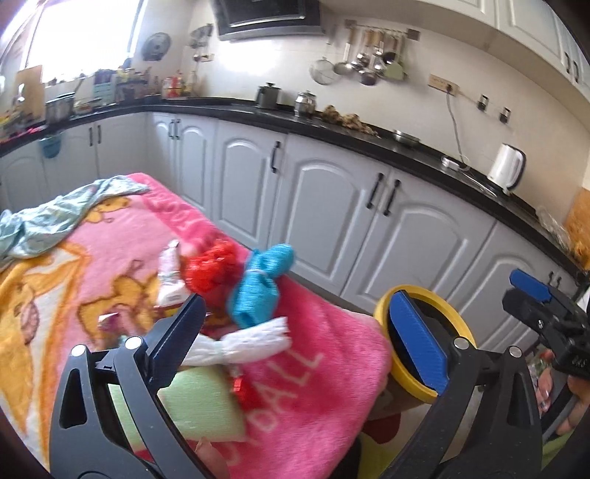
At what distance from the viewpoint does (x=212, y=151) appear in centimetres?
102.0

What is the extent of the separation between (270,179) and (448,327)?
2.657 feet

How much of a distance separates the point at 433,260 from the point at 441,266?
0.043 m

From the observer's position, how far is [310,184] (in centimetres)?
82.1

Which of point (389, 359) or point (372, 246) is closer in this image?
point (389, 359)

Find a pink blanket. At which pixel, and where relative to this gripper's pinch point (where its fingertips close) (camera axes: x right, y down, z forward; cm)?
(317, 372), offset (2.6, 12.4, 9.6)

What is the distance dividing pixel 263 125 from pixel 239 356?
2.700 feet

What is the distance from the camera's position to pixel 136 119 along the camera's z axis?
1.171 m

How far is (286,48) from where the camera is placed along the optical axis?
111.2 cm

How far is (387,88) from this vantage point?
963 millimetres

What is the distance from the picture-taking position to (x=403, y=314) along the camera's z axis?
101 mm

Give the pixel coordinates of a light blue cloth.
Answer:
(55, 217)

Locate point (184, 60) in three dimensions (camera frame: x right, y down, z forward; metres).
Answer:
(-1.083, -1.699, 1.534)

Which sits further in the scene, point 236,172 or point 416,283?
point 236,172

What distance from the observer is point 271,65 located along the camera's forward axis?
1220mm

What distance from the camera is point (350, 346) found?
0.857ft

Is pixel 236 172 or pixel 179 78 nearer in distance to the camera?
pixel 236 172

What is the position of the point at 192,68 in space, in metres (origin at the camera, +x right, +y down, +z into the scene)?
(-0.952, -1.544, 1.535)

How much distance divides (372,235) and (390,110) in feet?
2.448
